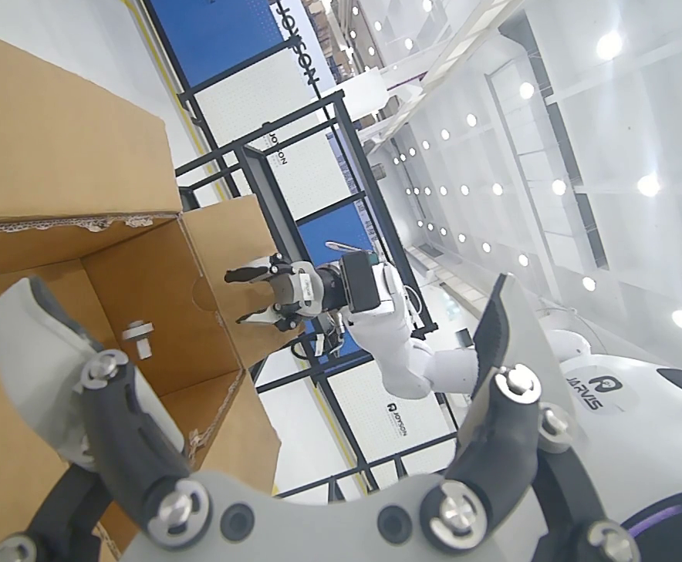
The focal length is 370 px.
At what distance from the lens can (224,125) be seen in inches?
120.96

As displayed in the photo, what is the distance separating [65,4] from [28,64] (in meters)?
2.350

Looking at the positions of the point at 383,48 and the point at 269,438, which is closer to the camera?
the point at 269,438

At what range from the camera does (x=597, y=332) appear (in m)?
5.090

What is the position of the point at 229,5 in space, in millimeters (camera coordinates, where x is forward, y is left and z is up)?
(2800, 905, 2257)

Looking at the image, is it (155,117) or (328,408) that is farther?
(328,408)

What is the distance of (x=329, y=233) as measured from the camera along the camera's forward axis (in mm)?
3304

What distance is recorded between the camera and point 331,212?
3259 millimetres

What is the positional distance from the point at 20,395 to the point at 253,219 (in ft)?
1.559

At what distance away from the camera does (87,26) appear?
1.873 m

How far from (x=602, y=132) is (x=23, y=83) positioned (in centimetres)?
524.1

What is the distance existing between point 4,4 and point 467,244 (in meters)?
6.545

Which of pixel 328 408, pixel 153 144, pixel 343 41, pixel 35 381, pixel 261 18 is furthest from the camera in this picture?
pixel 343 41

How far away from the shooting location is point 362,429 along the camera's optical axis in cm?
368.2

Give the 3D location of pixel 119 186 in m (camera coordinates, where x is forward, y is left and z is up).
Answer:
(0.323, 0.205, 0.088)

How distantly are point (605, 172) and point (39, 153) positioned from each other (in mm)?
5347

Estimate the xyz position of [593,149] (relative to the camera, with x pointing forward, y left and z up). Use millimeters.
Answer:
(4304, -2956, 1538)

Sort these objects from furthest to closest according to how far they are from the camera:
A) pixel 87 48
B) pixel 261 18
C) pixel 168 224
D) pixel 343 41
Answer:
1. pixel 343 41
2. pixel 261 18
3. pixel 87 48
4. pixel 168 224

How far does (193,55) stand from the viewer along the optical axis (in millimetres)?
2896

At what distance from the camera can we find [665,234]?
12.865 feet

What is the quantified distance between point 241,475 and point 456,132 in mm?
6582

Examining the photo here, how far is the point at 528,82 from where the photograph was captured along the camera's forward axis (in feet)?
15.160

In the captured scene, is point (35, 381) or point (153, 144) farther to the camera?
point (153, 144)
